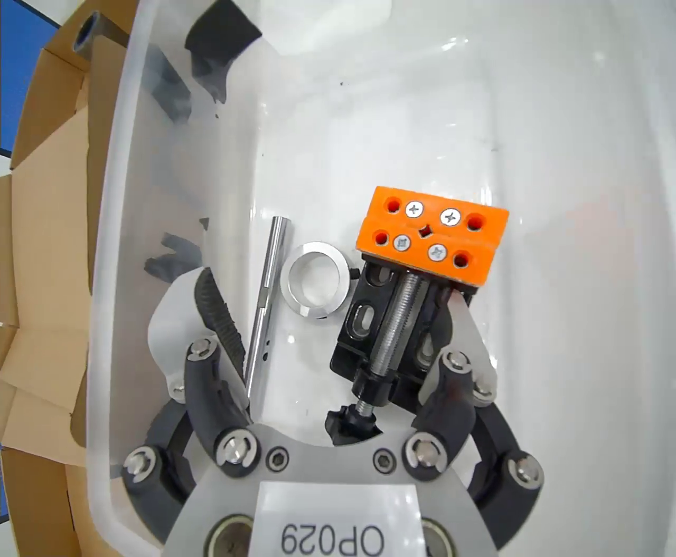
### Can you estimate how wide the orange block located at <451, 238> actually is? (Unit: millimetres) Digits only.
33

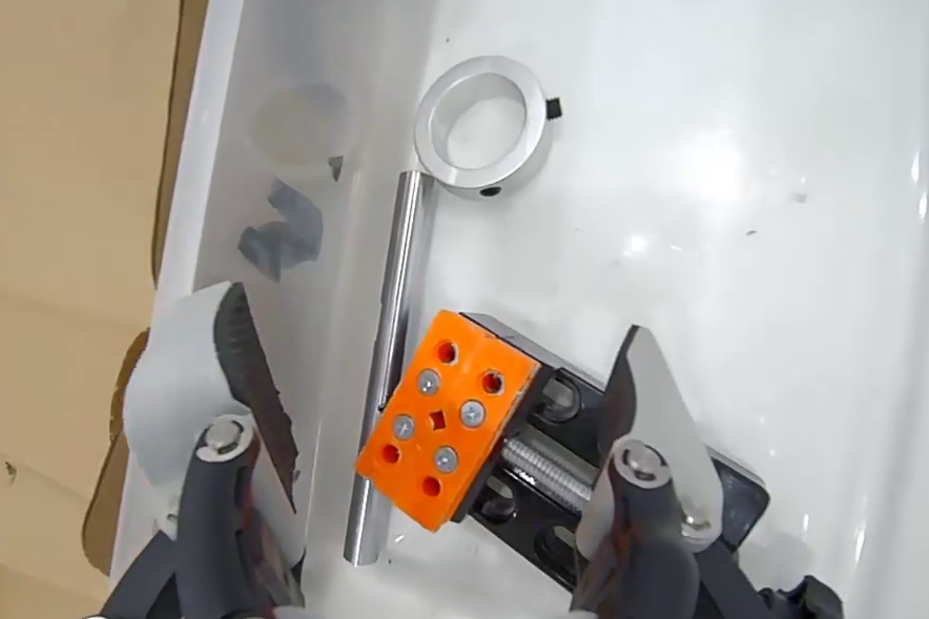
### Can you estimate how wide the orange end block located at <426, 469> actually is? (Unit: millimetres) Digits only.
34

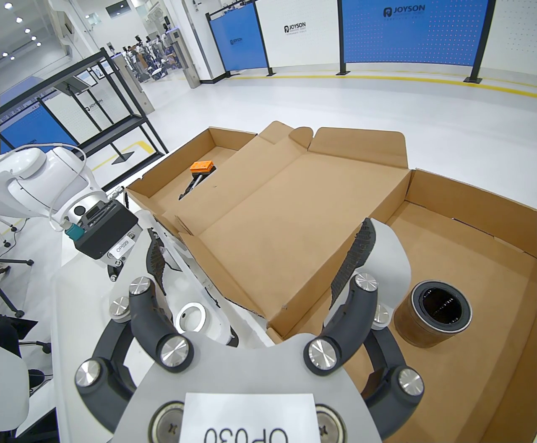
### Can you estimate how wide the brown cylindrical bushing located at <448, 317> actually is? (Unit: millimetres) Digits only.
52

